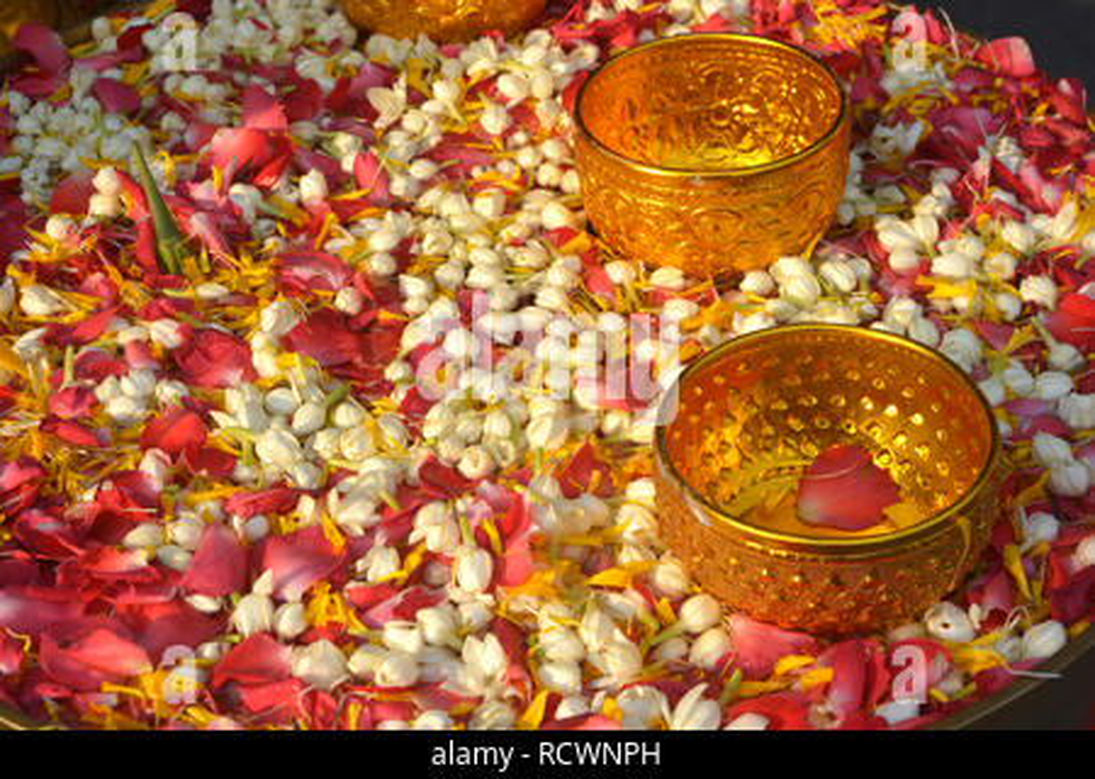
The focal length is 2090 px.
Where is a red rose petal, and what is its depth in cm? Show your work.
Position in the image: (93, 658)
Edges: (40, 658), (149, 660)
Size in the image = √((149 − 40)² + (660 − 658)²) = 109 px
Physical size ≈ 3.3 cm
Distance from the camera = focal length × physical size ÷ size in the image = 2090 × 3.3 ÷ 109 = 63.3 cm
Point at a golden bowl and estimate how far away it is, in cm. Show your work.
Position in the image: (792, 429)
Edges: (655, 458), (996, 490)
Size in the image = √((996 − 655)² + (490 − 458)²) = 342 px
Physical size ≈ 11.2 cm
Distance from the camera = focal length × physical size ÷ size in the image = 2090 × 11.2 ÷ 342 = 68.4 cm
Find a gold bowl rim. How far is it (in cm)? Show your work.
Position in the image: (813, 541)
Edges: (655, 429), (994, 473)
Size in the image = √((994 − 655)² + (473 − 429)²) = 342 px
Physical size ≈ 9.9 cm
Distance from the camera = focal length × physical size ÷ size in the image = 2090 × 9.9 ÷ 342 = 60.5 cm
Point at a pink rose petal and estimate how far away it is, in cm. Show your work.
Position in the image: (845, 490)
Edges: (799, 495), (896, 485)
Size in the image = √((896 − 799)² + (495 − 485)²) = 98 px
Physical size ≈ 3.2 cm
Distance from the camera = focal length × physical size ÷ size in the image = 2090 × 3.2 ÷ 98 = 68.2 cm
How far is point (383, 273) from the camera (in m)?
0.777
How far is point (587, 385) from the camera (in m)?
0.721
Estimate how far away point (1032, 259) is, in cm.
77.4
